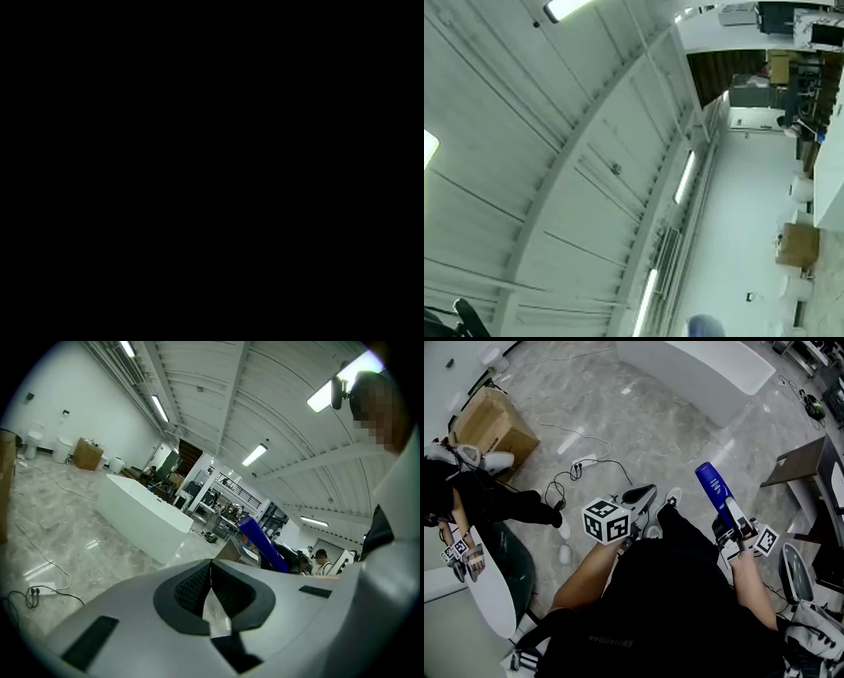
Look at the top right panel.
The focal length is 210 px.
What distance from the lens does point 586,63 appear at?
2388mm

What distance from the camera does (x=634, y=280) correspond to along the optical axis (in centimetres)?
268.8

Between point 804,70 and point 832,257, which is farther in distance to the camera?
point 804,70

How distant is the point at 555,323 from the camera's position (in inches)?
72.15

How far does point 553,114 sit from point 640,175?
1563mm

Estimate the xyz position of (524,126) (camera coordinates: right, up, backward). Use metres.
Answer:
(-0.924, 0.391, -1.854)

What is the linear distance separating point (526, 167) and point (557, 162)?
29.1 cm

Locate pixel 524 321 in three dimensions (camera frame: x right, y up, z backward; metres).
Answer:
(-1.128, -1.280, -1.592)

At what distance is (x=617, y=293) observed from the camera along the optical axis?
8.714ft

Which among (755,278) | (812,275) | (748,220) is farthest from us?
(748,220)

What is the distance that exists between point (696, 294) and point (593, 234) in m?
2.524

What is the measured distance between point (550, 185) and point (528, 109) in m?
0.672

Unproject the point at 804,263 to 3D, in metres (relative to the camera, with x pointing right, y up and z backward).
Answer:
(2.861, -1.447, -2.444)

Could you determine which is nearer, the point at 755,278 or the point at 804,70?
the point at 804,70

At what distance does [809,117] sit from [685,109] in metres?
2.477

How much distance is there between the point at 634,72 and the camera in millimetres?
2755

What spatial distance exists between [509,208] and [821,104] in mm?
4644

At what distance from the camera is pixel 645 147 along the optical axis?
336.7cm

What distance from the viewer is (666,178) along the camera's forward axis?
3534 mm

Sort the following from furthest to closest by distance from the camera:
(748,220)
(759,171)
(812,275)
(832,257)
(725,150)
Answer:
(725,150), (759,171), (748,220), (812,275), (832,257)

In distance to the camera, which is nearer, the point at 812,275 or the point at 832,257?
the point at 832,257

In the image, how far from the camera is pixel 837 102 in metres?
1.077

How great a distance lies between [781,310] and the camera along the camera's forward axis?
7.999ft
